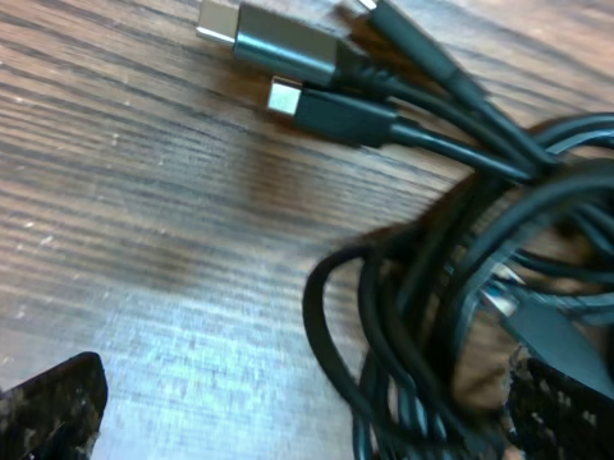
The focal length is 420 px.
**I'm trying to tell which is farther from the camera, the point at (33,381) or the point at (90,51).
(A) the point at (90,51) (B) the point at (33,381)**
(A) the point at (90,51)

